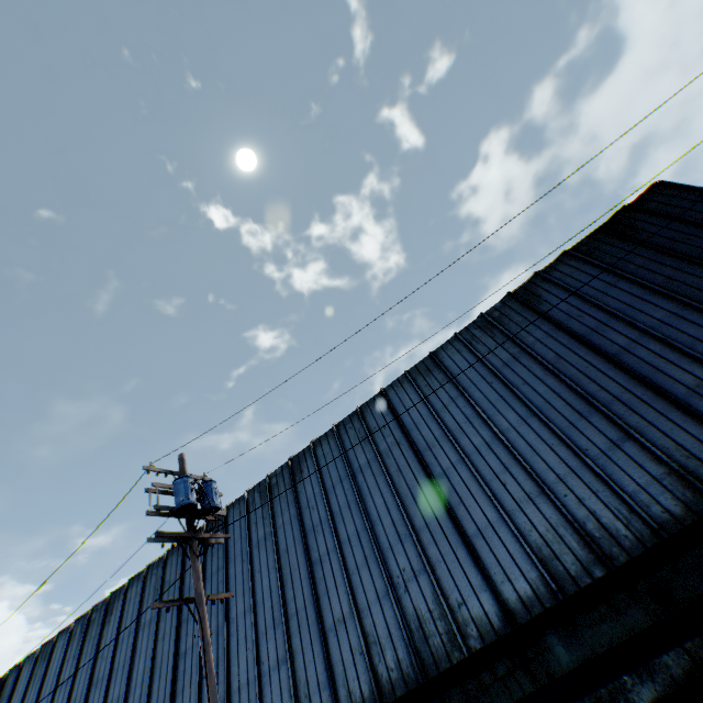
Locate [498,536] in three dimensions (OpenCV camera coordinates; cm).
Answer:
(438, 553, 1050)

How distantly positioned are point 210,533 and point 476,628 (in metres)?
7.67

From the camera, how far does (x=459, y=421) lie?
13.4 meters

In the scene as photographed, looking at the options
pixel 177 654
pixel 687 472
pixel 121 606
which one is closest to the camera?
pixel 687 472

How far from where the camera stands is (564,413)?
1144 cm

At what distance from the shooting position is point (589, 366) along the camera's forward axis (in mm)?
11852

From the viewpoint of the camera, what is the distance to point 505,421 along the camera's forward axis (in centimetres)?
1238

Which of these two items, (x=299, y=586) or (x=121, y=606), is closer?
(x=299, y=586)

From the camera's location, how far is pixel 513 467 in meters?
11.4

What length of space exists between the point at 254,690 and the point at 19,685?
17880 millimetres

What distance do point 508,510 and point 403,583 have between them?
4.06 m

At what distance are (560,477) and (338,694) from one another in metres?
9.26

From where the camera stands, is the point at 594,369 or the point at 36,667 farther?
the point at 36,667

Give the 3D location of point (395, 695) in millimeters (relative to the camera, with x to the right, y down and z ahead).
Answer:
(1227, 9498, 9695)

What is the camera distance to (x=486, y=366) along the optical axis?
1413 cm

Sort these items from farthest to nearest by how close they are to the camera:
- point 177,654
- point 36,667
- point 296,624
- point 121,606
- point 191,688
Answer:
point 36,667, point 121,606, point 177,654, point 191,688, point 296,624

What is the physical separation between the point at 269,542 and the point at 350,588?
15.4 feet

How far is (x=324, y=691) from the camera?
423 inches

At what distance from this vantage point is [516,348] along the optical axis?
13.8 meters

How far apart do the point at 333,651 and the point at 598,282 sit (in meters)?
16.0

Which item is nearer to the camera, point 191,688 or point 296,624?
point 296,624

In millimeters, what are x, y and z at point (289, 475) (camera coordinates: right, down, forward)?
(-2974, 5922, 16844)

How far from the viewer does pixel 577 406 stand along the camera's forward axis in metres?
11.3
